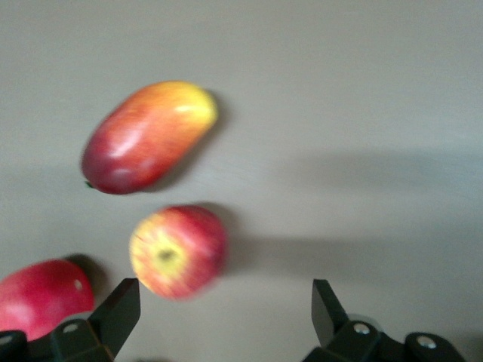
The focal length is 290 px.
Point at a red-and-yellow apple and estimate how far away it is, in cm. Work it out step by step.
Pixel: (178, 248)
Opposite edges: (130, 252), (226, 252)
Apparent size = 226 - 130 = 96 px
Actual size ~ 7.1 cm
Distance from the camera = focal length * actual size / apparent size = 290 * 7.1 / 96 = 21.4 cm
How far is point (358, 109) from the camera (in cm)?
24.2
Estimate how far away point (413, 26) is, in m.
0.23
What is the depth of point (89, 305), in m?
0.26
